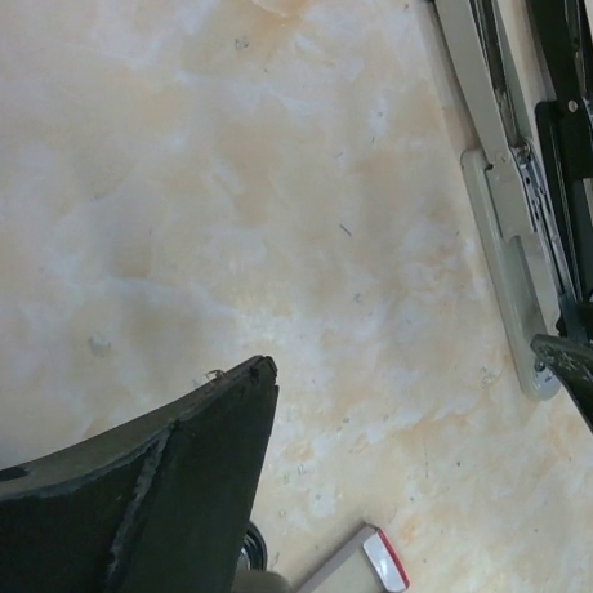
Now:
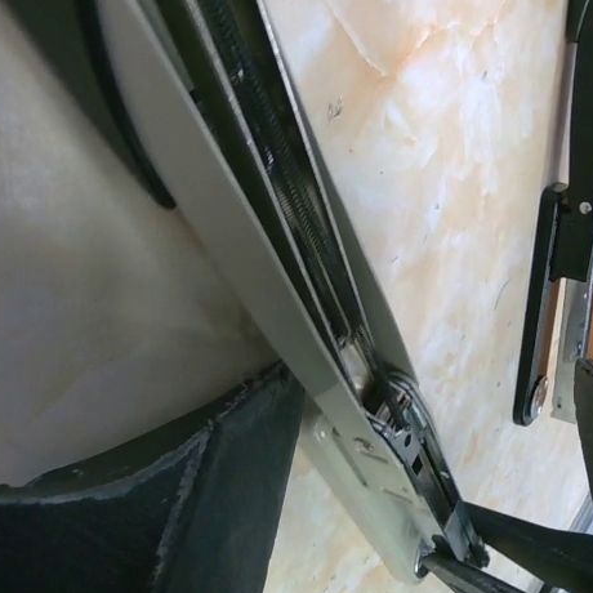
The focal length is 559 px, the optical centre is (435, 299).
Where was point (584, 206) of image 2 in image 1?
[571, 105]
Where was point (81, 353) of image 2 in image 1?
[77, 191]
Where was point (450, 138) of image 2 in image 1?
[378, 60]
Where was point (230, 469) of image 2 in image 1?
on the gripper
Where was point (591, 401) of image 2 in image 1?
on the gripper
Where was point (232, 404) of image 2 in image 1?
on the gripper
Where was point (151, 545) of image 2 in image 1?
on the gripper
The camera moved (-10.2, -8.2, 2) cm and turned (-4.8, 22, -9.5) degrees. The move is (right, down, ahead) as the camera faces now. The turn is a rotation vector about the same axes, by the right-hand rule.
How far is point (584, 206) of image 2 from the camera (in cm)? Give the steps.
Same point in image 1: (571, 105)
Lens distortion: small
Corrected for the turn = (571, 105) rotated by (4.8, -22, 9.5) degrees = (389, 65)
Parallax in x = 389 - 584 = -195 px
Pixels from centre = 389 - 435 = -46 px
Depth = (focal length * move right - pixels from centre * move ahead) / parallax = (559 * (-10.2) - (-46) * 2) / (-195) = (-5701.8 - (-92)) / (-195) = -5609.8 / (-195) = 28.8 cm
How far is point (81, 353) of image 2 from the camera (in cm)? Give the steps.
Same point in image 1: (77, 191)
Lens distortion: small
Corrected for the turn = (77, 191) rotated by (4.8, -22, 9.5) degrees = (-328, -30)
Parallax in x = -328 - 81 = -409 px
Pixels from centre = -328 - 435 = -763 px
Depth = (focal length * move right - pixels from centre * move ahead) / parallax = (559 * (-10.2) - (-763) * 2) / (-409) = (-5701.8 - (-1526)) / (-409) = -4175.8 / (-409) = 10.2 cm
